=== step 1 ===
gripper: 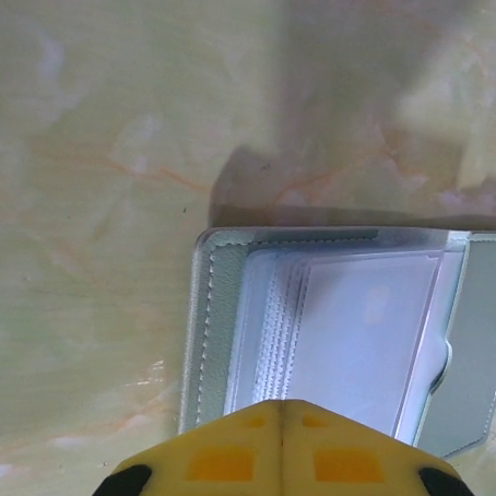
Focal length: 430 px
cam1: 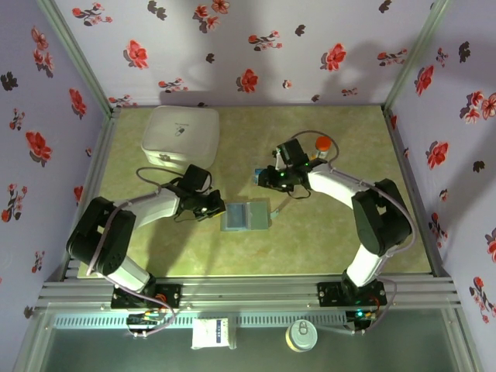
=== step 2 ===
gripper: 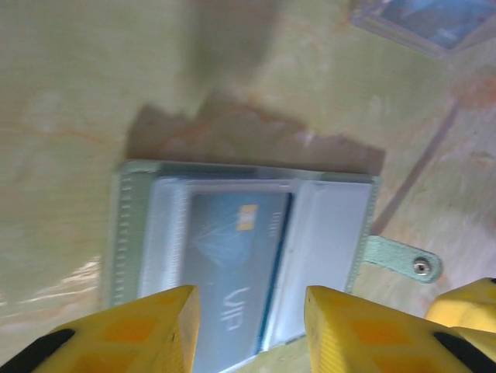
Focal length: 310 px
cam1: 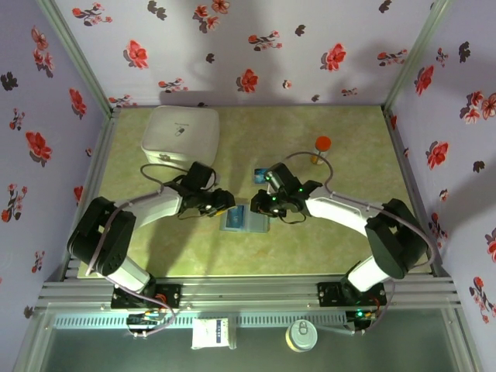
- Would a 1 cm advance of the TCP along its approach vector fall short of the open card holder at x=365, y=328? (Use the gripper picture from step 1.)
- yes
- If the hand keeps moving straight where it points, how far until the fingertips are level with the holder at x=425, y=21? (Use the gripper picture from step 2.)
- 11.6 cm
